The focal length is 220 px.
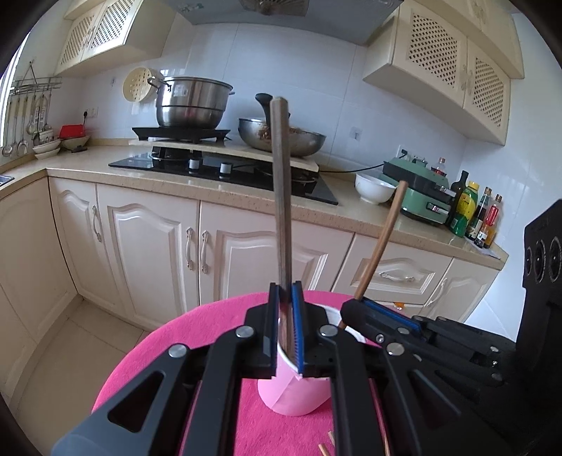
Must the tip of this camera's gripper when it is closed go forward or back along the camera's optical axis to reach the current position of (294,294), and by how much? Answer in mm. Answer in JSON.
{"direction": "back", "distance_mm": 24}

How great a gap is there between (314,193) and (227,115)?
2.144 ft

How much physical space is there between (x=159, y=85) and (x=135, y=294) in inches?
31.39

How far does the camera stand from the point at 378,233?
1.729 feet

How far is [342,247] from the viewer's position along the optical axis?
558 mm

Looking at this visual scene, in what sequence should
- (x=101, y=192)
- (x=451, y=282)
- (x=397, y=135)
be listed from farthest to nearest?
1. (x=397, y=135)
2. (x=451, y=282)
3. (x=101, y=192)

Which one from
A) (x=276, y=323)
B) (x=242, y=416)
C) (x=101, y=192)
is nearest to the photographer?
(x=276, y=323)

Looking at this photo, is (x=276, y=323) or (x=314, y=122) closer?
(x=276, y=323)

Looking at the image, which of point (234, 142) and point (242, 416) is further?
point (234, 142)

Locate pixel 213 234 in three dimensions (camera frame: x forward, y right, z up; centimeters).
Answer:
(55.6, -18.4, 0.1)

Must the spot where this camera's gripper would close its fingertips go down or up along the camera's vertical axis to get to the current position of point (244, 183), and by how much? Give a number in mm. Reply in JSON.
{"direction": "up", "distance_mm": 174}

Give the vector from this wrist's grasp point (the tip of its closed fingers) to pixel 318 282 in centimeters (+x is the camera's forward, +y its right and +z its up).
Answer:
(48.4, 10.4, -10.4)

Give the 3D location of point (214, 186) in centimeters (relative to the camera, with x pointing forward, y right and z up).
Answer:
(51.3, -17.1, 12.2)

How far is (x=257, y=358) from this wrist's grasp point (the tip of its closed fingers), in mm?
63

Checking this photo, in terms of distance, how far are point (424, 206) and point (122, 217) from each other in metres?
0.998

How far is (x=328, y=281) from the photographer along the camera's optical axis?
2.012ft

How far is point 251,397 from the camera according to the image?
18.5cm

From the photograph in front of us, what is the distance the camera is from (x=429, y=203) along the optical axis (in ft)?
2.015

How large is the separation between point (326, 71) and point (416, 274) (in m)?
0.955

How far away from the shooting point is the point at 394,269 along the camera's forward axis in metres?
0.590

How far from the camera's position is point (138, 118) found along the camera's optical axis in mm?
897

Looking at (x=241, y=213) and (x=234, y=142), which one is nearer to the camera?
(x=241, y=213)

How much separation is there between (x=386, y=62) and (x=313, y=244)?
2.334 feet

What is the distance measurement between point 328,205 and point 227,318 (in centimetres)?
39.7

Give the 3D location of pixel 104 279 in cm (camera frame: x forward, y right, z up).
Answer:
(67.8, -76.6, -19.0)

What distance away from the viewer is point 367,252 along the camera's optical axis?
1.848 feet

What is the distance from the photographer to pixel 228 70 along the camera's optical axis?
80.5 cm
